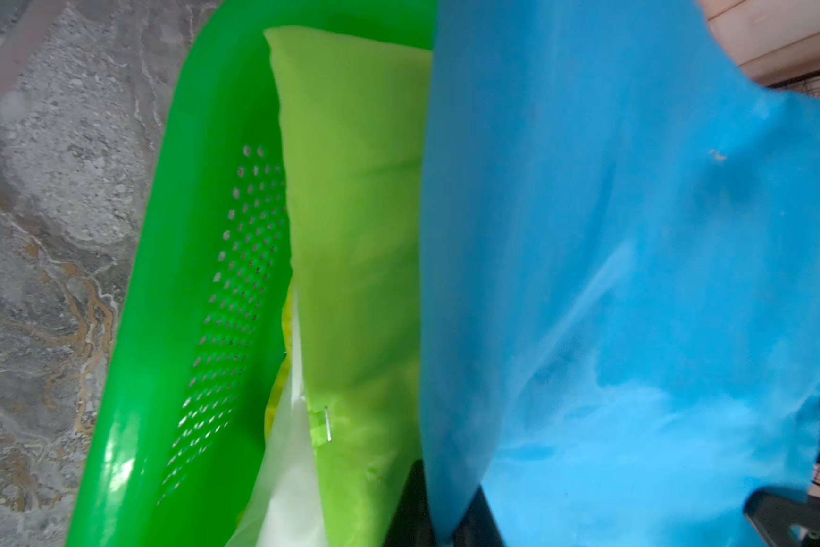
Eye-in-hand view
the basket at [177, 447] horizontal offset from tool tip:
Left 99 millimetres.
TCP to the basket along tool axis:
17 millimetres.
